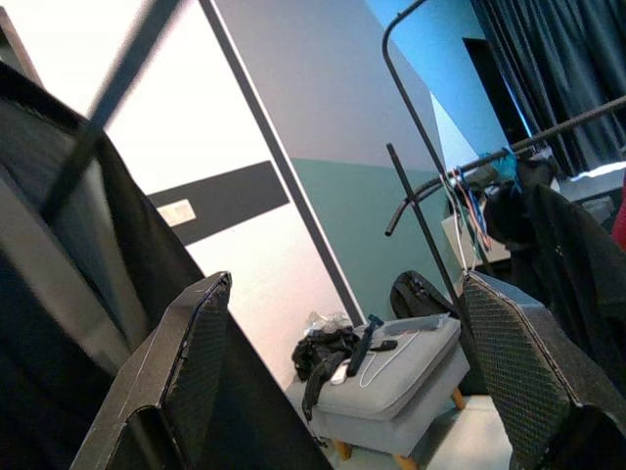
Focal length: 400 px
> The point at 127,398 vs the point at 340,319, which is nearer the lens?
The point at 127,398.
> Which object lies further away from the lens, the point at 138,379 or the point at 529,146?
The point at 529,146.
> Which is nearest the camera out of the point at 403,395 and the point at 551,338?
The point at 551,338.
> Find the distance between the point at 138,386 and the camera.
71 mm.
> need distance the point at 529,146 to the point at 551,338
886 mm.
